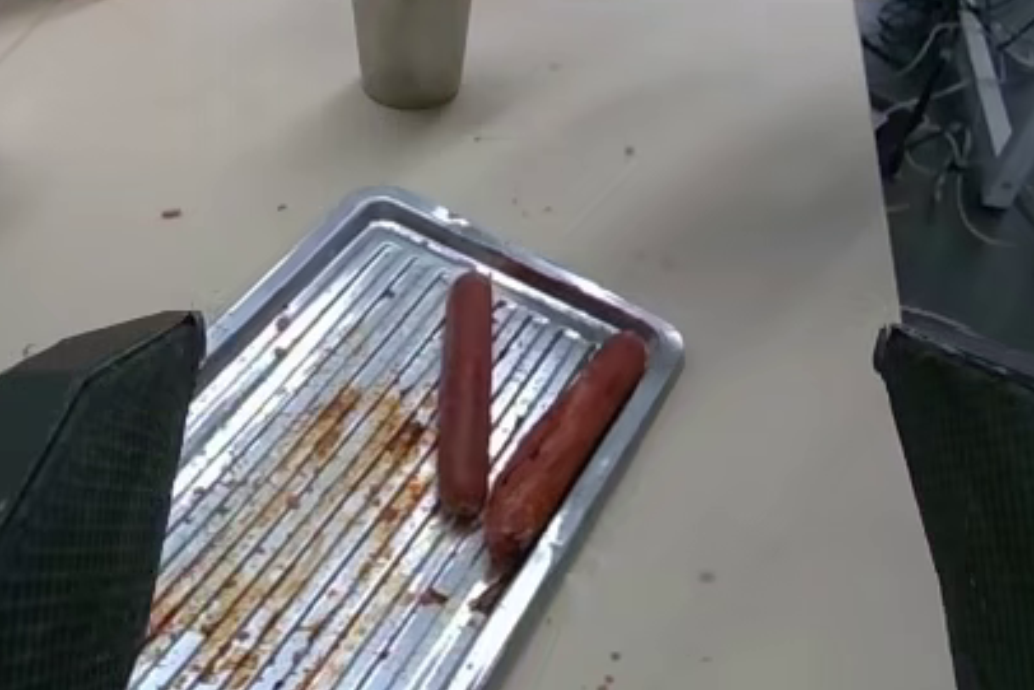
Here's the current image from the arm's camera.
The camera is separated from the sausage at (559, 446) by 31.1 centimetres.
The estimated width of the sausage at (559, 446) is 2.1 centimetres.
